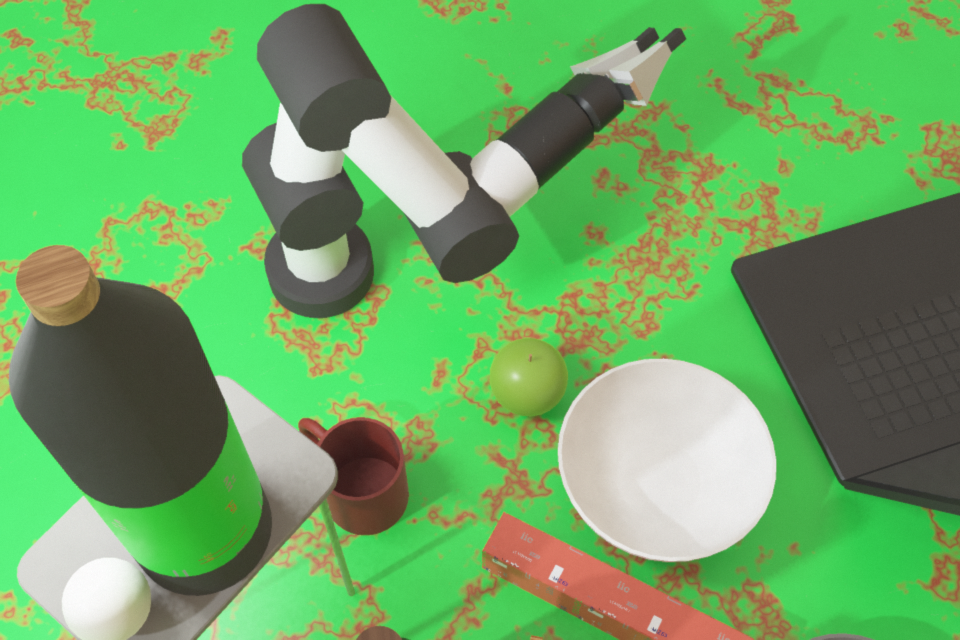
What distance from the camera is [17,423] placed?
1.085 meters

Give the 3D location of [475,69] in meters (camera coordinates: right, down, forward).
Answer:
(-0.005, -0.266, 1.285)

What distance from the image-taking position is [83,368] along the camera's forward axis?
52.1 centimetres

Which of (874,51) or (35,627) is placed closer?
(35,627)

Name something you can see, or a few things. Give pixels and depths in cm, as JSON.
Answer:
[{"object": "ball", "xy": [106, 600], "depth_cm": 69.7}, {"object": "mug", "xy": [363, 473], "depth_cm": 105.8}]

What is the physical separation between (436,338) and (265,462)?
35.9 cm

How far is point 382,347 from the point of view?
1.123 metres

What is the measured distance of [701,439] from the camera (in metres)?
1.069

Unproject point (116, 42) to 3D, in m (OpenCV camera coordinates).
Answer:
(-0.392, -0.299, 1.303)

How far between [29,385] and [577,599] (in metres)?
0.542

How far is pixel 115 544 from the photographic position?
764 millimetres

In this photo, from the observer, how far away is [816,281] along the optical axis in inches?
45.06

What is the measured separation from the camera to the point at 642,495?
104.9 centimetres

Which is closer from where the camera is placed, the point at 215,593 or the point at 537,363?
the point at 215,593

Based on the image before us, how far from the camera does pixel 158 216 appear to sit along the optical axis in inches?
46.99

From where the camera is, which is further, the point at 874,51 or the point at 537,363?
the point at 874,51

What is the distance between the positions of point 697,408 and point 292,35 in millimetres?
471

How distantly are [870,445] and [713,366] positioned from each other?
0.504 feet
